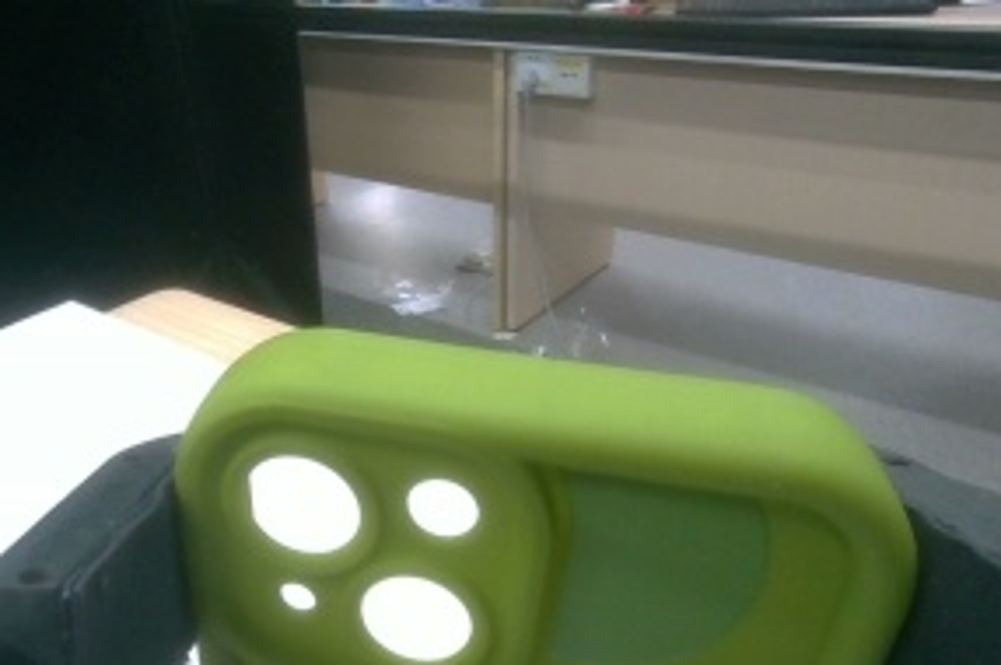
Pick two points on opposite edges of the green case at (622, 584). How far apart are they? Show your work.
Physical size ≈ 7.7 cm
Edge pixels: (190, 584), (911, 584)
Apparent size = 911 - 190 = 721 px
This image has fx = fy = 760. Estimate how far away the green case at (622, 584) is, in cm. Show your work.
Depth = focal length * physical size / apparent size = 760 * 7.7 / 721 = 8.1 cm
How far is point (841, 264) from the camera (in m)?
1.46
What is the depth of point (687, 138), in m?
1.51
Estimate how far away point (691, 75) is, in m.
1.44
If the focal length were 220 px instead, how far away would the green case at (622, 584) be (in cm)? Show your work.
Depth = focal length * physical size / apparent size = 220 * 7.7 / 721 = 2.3 cm
